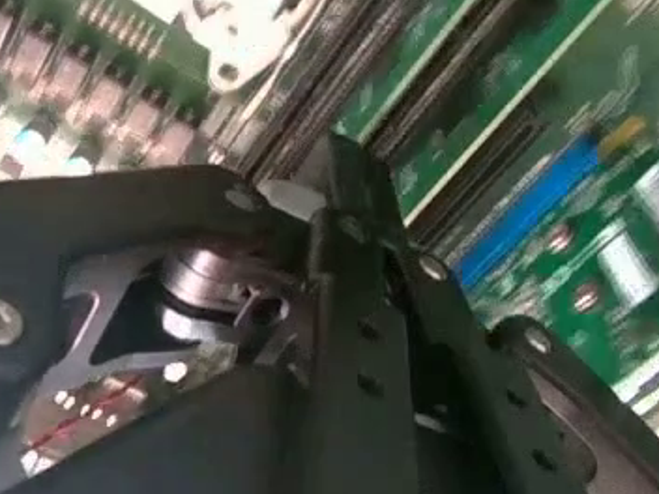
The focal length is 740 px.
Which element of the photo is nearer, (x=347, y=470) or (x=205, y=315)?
(x=347, y=470)

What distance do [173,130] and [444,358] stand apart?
0.370 feet

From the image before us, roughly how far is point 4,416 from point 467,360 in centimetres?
6.0

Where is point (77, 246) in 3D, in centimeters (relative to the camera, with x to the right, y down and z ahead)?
(-3.1, 0.0, 9.0)

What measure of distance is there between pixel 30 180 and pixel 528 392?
0.072 m

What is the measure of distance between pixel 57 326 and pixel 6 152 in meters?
0.138

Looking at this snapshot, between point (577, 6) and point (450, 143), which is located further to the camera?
point (450, 143)

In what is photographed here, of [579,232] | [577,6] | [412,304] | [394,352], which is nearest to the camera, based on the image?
[394,352]

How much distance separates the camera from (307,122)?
190mm

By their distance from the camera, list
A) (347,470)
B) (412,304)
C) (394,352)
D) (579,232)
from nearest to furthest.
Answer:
(347,470) < (394,352) < (412,304) < (579,232)

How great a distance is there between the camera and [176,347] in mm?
110

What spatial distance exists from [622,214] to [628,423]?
67 mm

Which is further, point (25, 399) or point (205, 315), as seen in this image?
point (205, 315)

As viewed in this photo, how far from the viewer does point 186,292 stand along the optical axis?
11.3cm

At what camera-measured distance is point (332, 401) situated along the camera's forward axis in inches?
3.19

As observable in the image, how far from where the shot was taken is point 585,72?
18.4 centimetres

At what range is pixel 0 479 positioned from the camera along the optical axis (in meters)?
0.073

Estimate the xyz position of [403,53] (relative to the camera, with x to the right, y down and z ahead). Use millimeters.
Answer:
(18, -47, 179)

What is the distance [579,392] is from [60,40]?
0.144m

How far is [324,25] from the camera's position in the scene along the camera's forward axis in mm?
176

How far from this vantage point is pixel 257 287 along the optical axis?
116 millimetres

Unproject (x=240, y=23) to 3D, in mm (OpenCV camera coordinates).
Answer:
(-21, -53, 173)

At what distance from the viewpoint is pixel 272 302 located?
4.67 inches
